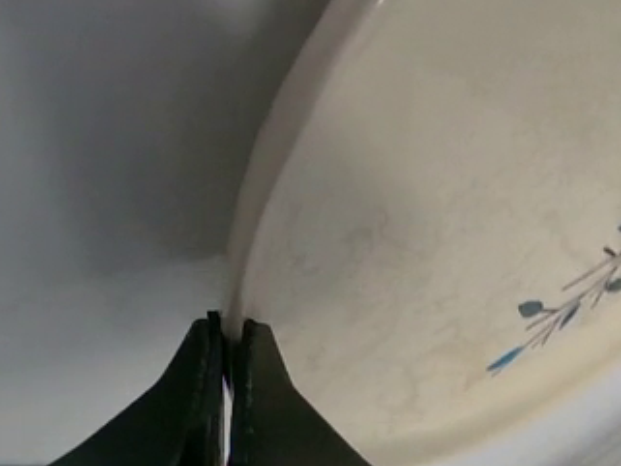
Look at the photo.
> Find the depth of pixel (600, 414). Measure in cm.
Roughly 35.2 cm.
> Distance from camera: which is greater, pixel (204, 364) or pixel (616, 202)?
Pixel (616, 202) is farther.
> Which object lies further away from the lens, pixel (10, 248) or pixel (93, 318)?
pixel (93, 318)
